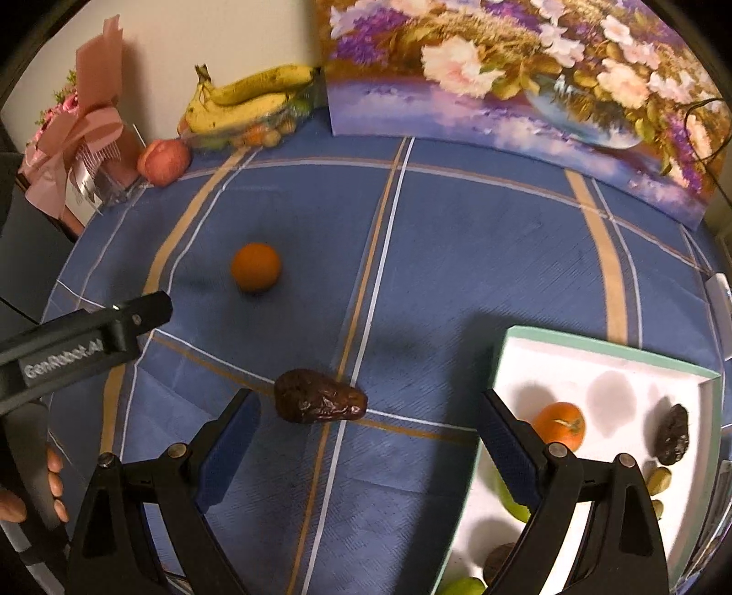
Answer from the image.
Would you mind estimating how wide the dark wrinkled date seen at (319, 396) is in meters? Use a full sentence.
Measured across, the dark wrinkled date seen at (319, 396) comes to 0.030 m.
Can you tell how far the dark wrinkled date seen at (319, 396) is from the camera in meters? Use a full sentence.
From the look of it, the dark wrinkled date seen at (319, 396) is 0.150 m from the camera.
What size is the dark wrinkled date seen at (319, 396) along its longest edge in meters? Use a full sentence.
Based on the photo, the length of the dark wrinkled date seen at (319, 396) is estimated at 0.054 m.
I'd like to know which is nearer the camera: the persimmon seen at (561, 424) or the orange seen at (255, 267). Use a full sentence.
Comparing the persimmon seen at (561, 424) with the orange seen at (255, 267), the nearer to the camera is the persimmon.
